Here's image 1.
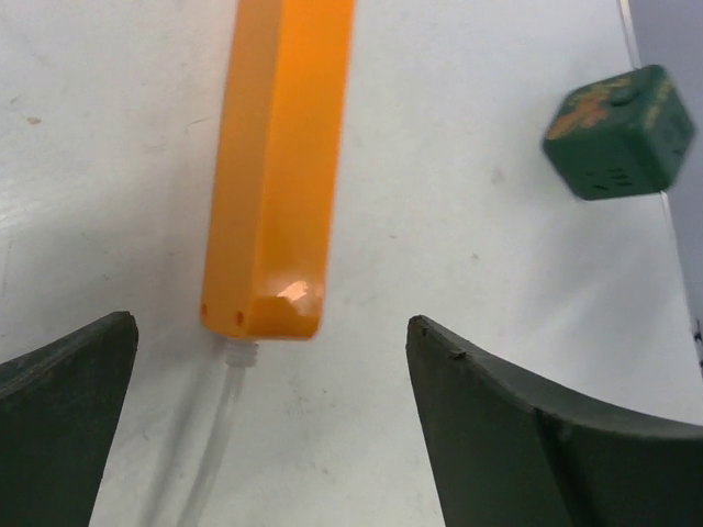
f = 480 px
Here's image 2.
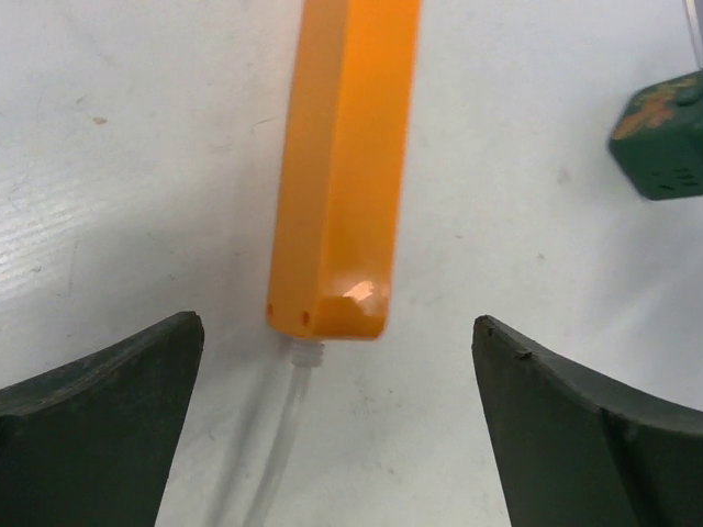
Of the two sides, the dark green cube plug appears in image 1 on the right.
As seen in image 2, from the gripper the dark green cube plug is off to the right.
